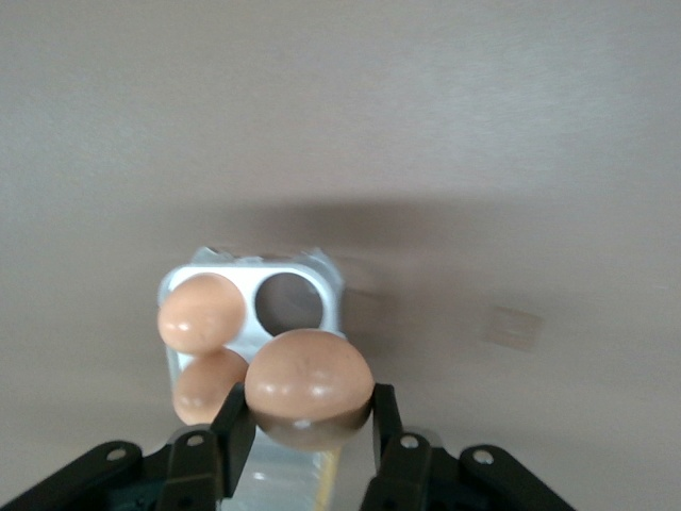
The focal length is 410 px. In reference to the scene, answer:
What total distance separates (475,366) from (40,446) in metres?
0.34

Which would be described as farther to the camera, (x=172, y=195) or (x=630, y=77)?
(x=172, y=195)

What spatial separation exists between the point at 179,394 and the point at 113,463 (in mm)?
108

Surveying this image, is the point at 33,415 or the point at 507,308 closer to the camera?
the point at 507,308

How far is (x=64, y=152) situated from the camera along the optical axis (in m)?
0.27

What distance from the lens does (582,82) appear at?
205 mm

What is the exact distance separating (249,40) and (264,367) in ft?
0.61

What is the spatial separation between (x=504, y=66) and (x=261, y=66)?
0.434ft

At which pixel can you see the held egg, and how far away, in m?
(310,384), 0.133 m

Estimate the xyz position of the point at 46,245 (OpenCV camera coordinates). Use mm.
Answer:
(-208, -8, 286)

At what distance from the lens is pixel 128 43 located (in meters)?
0.24

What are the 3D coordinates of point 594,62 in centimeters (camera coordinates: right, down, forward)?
(12.5, -9.7, 20.2)

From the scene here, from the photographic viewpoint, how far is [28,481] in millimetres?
338

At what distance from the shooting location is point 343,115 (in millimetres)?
231

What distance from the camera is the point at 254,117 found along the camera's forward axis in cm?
24.0

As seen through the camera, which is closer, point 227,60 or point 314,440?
point 314,440

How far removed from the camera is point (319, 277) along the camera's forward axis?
0.729 feet

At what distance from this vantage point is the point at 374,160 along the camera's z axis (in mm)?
233
